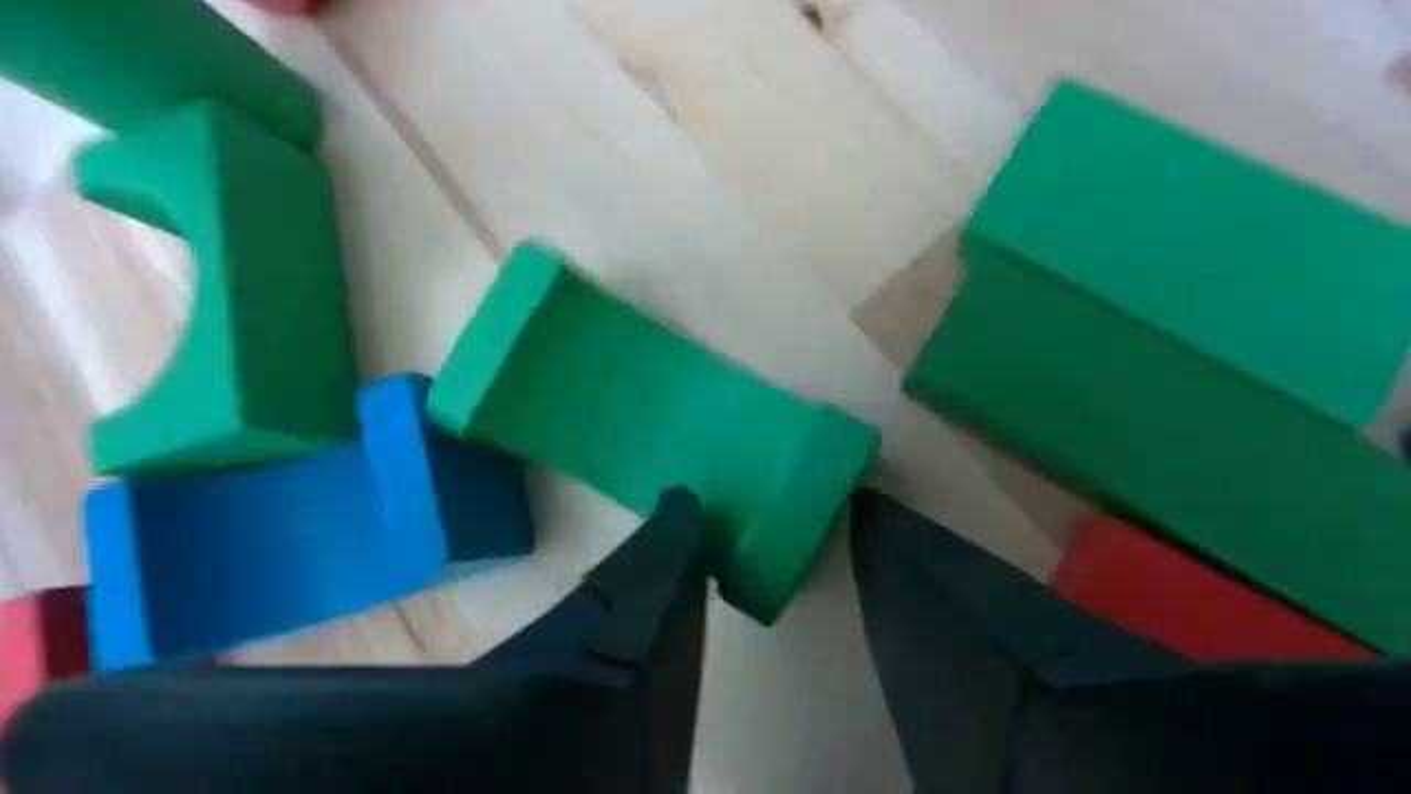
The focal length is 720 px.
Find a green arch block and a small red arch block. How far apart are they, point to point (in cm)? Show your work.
Green arch block: pixel (248, 404), depth ≈ 11.4 cm
Small red arch block: pixel (40, 616), depth ≈ 11.3 cm
Gap in the image plane ≈ 4.7 cm
Depth gap = 11.4 - 11.3 = 0.1 cm
Total distance = √(gap in the image plane² + depth gap²) = √(4.7² + 0.1²) = 4.7 cm
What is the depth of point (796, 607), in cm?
11.8
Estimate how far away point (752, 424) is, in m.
0.11
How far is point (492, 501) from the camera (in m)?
0.12
